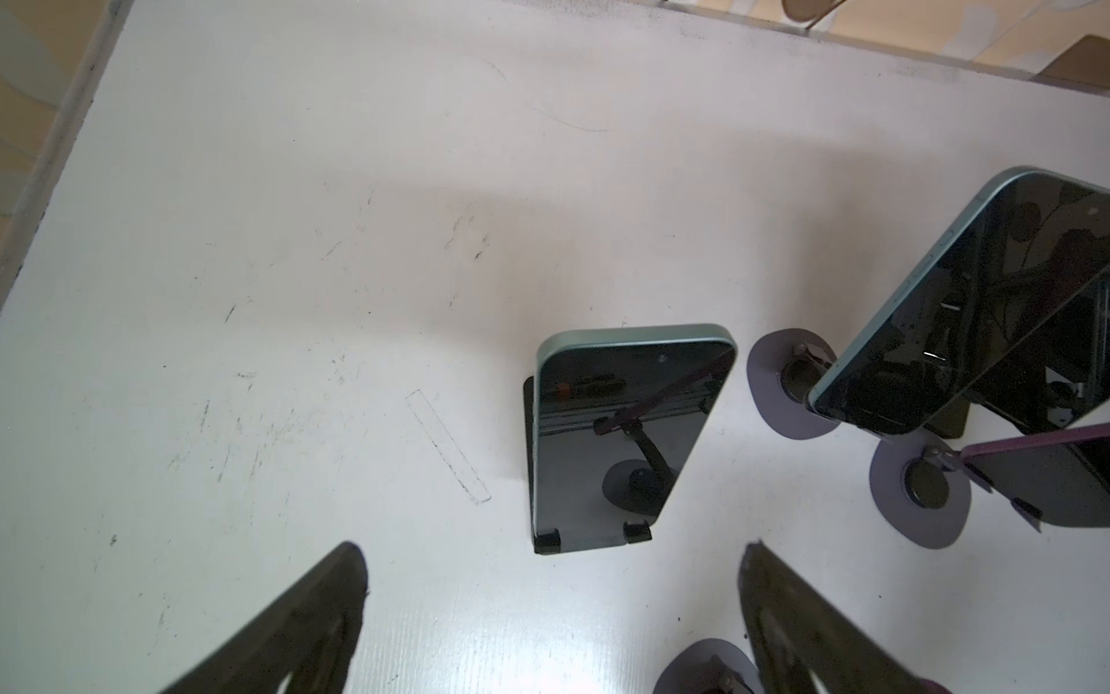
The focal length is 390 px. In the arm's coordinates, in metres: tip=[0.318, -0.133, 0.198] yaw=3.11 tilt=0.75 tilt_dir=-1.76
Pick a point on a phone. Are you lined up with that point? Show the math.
Phone: at (622, 391)
Spot straight below the gripper: (514, 497)
Offset right in the image ≈ 0.034 m
Offset up in the image ≈ 0.048 m
Image right, in the arm's axes = (cos(yaw), sin(yaw)) = (cos(3.11), sin(3.11)) = (-1.000, 0.032)
Image up, in the arm's axes = (-sin(yaw), cos(yaw)) = (-0.032, -1.000)
Move = offset right * image right + offset up * image up = 0.034 * (-1.000, 0.032) + 0.048 * (-0.032, -1.000) = (-0.036, -0.047) m
New position = tip + move = (0.318, -0.133) + (-0.036, -0.047) = (0.282, -0.180) m
Length of the move = sqrt((-0.036)^2 + (-0.047)^2) = 0.059 m
Lined up (within 0.02 m)? 0.059 >= 0.02, so no
